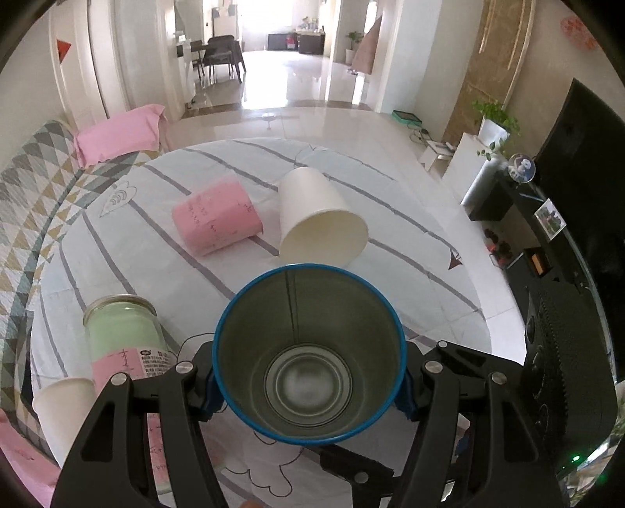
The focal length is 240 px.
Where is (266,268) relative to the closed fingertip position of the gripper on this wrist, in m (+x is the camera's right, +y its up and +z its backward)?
(-0.036, 0.025, -0.085)

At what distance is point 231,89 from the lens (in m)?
2.69

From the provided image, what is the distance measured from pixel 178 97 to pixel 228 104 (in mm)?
636

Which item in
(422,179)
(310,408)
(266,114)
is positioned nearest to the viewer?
(310,408)

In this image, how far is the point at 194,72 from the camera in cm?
266.8

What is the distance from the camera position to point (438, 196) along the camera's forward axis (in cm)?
145.9

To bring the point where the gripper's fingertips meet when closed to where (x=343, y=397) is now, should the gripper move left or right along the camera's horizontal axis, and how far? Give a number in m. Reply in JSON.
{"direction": "right", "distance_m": 0.020}

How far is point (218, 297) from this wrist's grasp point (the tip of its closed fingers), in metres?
0.10

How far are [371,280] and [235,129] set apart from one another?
7.239 ft

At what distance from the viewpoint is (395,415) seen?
14.6 cm

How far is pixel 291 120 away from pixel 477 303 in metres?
2.31

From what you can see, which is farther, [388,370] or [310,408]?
[310,408]

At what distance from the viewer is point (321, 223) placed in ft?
0.57

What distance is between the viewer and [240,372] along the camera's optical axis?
0.10m

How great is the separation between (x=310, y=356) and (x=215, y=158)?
0.993 feet

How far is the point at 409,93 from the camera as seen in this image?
81.37 inches

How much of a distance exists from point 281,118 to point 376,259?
90.94 inches

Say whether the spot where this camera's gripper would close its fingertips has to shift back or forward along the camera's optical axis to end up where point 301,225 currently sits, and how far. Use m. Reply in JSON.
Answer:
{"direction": "forward", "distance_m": 0.039}

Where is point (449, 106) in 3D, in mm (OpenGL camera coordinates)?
(1348, 1438, -1659)

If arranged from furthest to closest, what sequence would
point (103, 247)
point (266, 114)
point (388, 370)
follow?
point (266, 114)
point (103, 247)
point (388, 370)

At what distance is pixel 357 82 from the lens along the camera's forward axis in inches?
110.29

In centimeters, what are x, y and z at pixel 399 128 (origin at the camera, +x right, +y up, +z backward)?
(93.2, 130.3, -205.9)

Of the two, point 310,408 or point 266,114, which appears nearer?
point 310,408

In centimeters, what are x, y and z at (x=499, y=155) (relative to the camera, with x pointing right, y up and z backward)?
(120.7, 64.1, -104.3)

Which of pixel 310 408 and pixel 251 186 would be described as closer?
pixel 310 408

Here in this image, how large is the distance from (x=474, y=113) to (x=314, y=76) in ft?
9.05

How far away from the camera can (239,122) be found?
6.568ft
